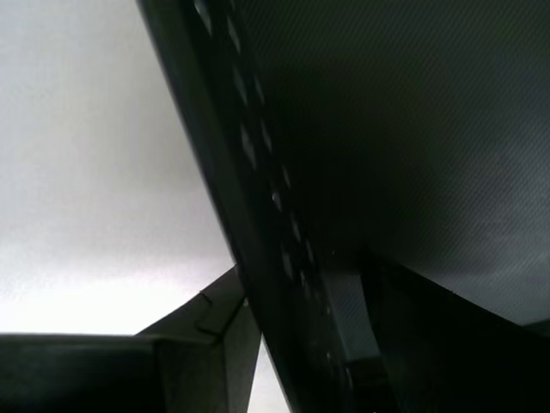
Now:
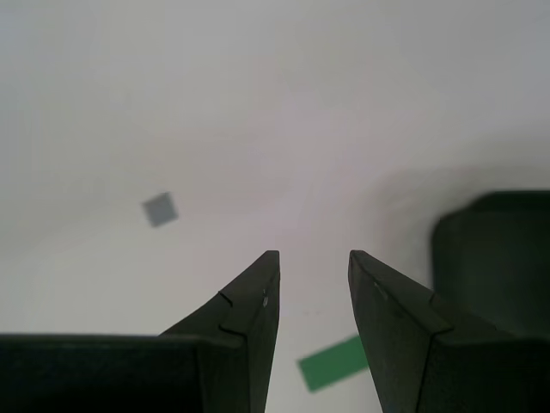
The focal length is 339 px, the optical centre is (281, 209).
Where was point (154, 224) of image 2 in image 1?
out of view
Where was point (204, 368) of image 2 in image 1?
on the gripper
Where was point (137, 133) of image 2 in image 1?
out of view
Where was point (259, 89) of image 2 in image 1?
out of view
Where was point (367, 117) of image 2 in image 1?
out of view
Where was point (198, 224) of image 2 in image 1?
out of view
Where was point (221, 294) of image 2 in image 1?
on the gripper
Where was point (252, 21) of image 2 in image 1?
out of view
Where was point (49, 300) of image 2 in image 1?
out of view
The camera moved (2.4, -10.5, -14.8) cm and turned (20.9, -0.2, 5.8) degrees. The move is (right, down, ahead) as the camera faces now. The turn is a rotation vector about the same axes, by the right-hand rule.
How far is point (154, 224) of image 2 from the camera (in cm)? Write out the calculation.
Same point in image 1: out of view, so can't triangulate
Depth by eye ≈ 26.8 cm
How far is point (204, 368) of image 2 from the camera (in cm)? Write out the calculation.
Same point in image 1: it moves with the camera, so can't triangulate
Depth by eye ≈ 3.5 cm
